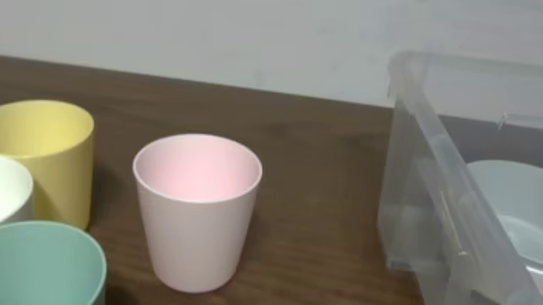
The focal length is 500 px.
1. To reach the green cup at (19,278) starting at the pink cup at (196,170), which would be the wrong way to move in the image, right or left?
right
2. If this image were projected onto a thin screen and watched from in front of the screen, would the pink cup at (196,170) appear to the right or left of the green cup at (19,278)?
right
